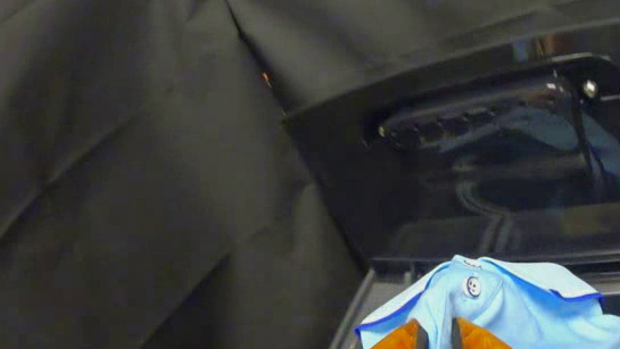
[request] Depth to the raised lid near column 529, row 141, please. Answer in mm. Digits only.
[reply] 220
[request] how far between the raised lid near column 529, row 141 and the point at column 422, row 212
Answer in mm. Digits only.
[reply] 131
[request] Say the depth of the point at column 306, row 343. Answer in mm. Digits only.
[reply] 729
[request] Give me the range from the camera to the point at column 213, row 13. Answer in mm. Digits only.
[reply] 723
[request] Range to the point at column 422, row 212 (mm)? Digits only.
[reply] 323
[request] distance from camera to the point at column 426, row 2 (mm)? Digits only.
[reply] 636
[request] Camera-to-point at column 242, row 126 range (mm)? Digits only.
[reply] 745
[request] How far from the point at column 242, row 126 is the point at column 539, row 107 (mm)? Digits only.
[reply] 617
